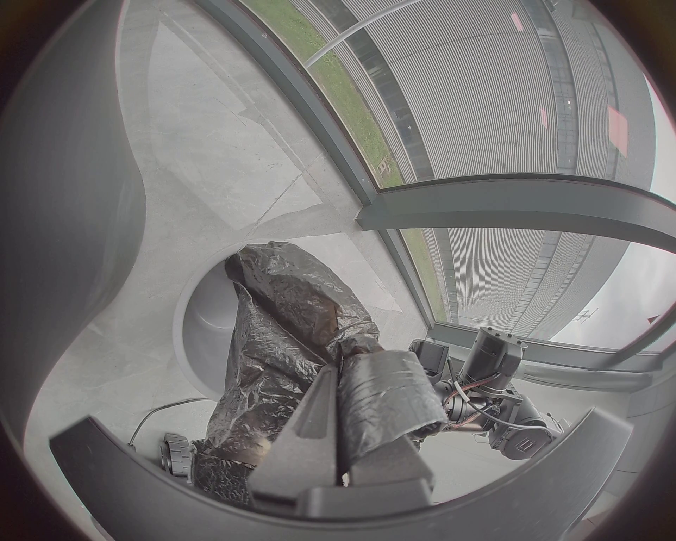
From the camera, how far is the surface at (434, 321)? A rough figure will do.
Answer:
~160 cm
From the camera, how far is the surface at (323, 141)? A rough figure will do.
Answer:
~54 cm
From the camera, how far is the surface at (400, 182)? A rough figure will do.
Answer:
~64 cm
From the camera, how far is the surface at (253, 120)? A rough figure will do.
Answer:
~36 cm
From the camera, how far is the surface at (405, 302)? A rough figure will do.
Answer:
~115 cm
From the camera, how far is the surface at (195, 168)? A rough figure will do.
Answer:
~29 cm
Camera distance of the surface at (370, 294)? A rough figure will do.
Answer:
~82 cm
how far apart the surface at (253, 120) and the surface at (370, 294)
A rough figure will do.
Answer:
~77 cm
